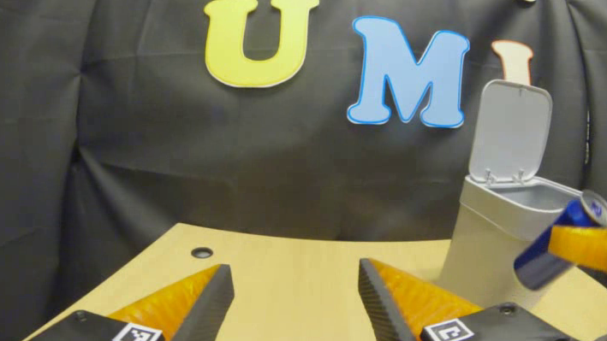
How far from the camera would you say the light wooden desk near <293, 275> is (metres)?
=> 0.628 m.
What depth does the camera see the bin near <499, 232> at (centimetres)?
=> 34.1 cm.
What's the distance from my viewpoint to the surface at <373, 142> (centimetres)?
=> 77.8 cm.
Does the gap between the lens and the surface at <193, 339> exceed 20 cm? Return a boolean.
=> False
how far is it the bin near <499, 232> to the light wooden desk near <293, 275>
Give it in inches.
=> 18.5 in.
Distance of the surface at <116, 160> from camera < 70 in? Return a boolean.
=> True
